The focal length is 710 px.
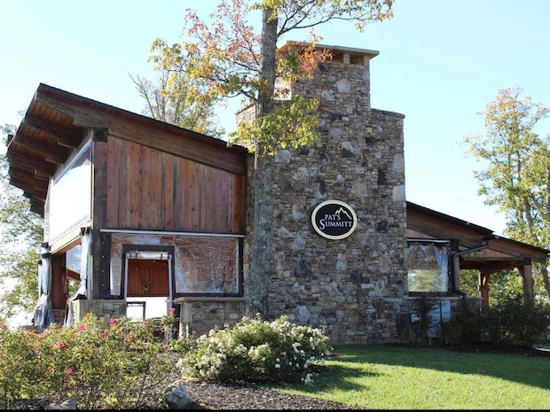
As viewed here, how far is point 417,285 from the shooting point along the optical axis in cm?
1628

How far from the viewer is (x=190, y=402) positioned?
7.81 m

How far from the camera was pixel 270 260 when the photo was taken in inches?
491

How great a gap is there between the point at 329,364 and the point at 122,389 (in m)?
3.61

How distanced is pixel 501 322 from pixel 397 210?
10.5 ft

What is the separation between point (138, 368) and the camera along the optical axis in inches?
323

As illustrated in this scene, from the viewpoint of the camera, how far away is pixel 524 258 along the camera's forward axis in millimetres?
18633

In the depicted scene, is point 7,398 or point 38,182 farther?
point 38,182

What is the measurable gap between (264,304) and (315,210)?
320cm

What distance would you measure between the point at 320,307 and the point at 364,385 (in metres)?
5.85

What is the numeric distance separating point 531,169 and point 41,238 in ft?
61.4

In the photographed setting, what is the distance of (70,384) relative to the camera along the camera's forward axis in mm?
8347

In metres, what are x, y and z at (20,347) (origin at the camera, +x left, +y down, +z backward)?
(2.93, 1.63, -8.21)

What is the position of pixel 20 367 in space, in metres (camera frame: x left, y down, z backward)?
(2.90, 1.84, -8.14)

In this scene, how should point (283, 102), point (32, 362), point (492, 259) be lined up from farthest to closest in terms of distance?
point (492, 259) > point (283, 102) > point (32, 362)

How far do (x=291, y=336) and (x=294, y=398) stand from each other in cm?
213

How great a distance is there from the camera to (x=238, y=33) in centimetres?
1334

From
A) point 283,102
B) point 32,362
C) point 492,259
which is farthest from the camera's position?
point 492,259

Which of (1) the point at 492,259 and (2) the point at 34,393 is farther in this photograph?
(1) the point at 492,259

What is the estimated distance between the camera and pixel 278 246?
14.6m

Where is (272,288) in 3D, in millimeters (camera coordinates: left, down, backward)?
(45, 1673, -14469)

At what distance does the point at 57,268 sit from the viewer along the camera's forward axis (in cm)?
1859
